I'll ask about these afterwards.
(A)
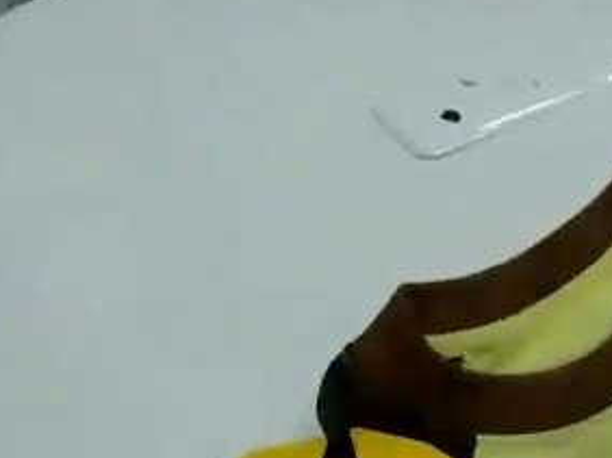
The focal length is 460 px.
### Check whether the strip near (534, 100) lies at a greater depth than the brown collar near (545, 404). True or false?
true

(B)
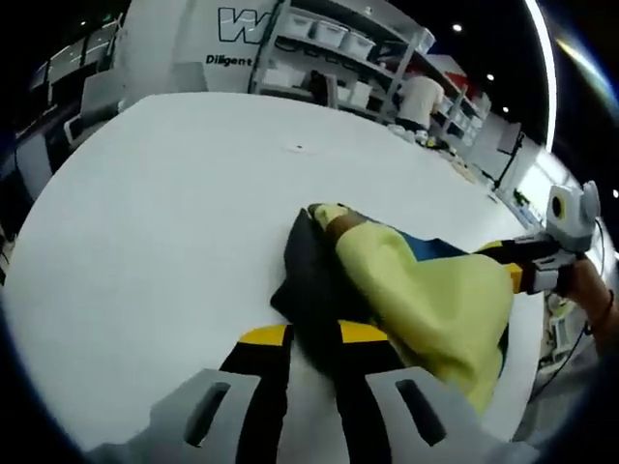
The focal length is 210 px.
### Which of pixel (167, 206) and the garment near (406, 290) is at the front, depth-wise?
the garment near (406, 290)

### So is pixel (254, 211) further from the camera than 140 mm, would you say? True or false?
true

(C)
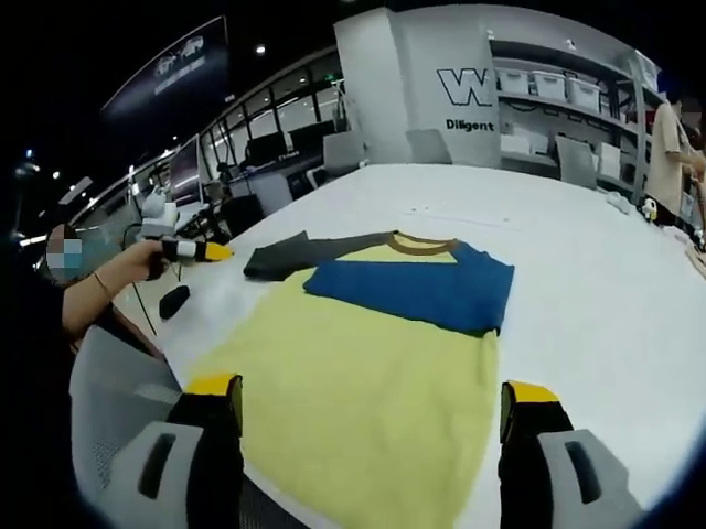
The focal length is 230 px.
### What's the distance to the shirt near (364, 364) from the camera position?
239 mm

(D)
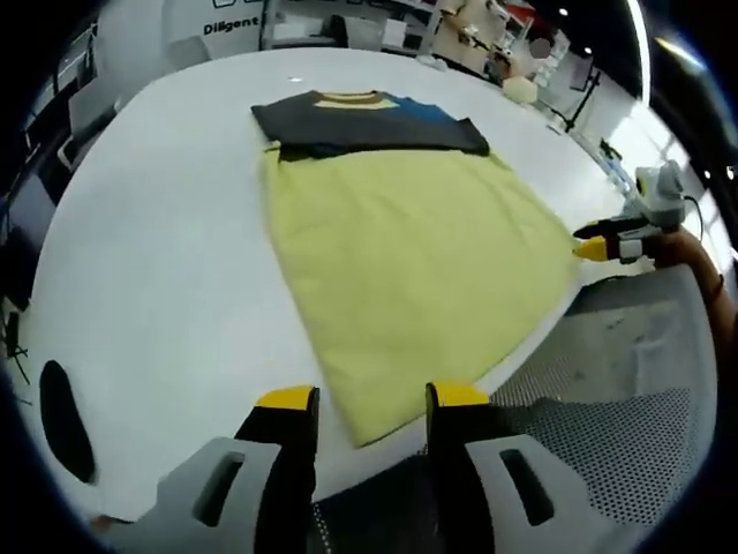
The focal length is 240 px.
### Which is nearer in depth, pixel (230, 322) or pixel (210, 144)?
pixel (230, 322)

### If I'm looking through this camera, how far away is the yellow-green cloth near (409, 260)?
180 mm

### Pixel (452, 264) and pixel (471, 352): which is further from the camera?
pixel (452, 264)

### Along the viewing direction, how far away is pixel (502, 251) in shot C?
359 mm

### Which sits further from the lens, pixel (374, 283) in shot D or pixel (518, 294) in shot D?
pixel (518, 294) in shot D

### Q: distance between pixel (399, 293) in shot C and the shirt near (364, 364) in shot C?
115 mm

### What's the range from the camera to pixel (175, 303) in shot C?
383 mm

